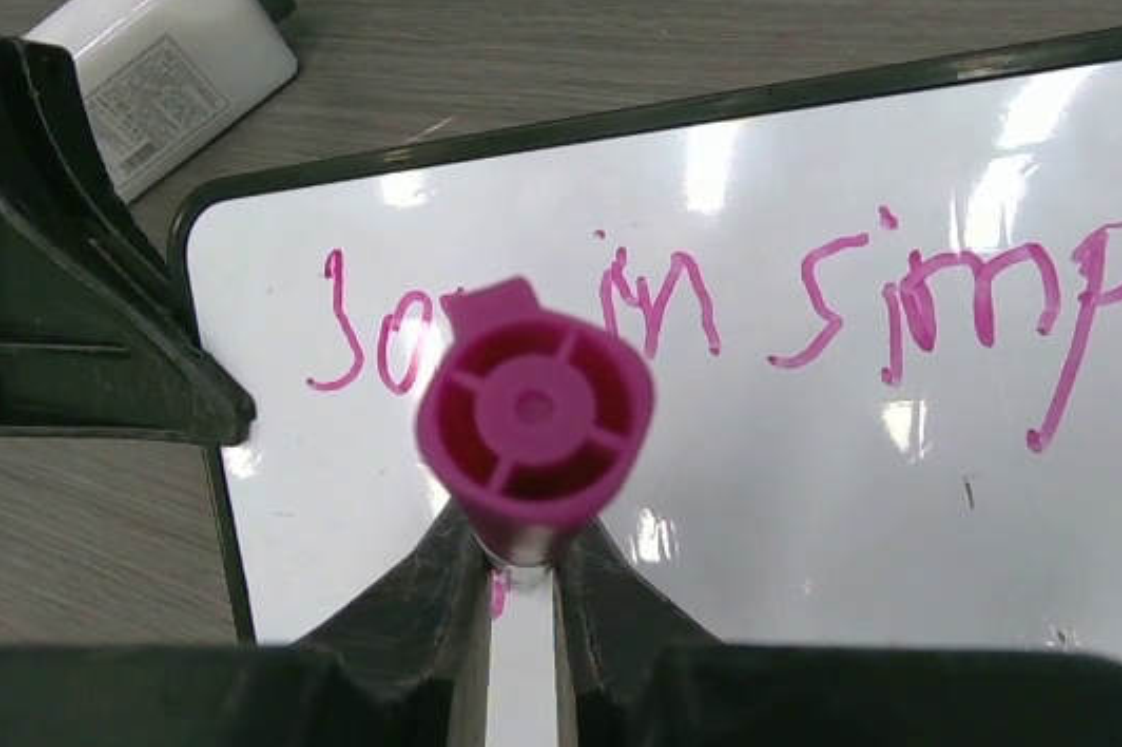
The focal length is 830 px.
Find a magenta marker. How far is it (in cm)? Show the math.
Position in the image: (538, 404)
Edge pixels: (462, 506), (577, 318)
Size in pixels = sqrt((577 - 462)^2 + (506 - 318)^2) = 220 px
True size: about 1.6 cm
Distance = focal length * true size / size in pixels = 830 * 1.6 / 220 = 6.0 cm
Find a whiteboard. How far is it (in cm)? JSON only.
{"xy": [918, 311], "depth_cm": 16.2}
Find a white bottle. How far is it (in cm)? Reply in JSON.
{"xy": [178, 47], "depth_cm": 37.6}
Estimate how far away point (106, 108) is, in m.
0.38
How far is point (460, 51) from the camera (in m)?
0.39
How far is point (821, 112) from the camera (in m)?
0.16
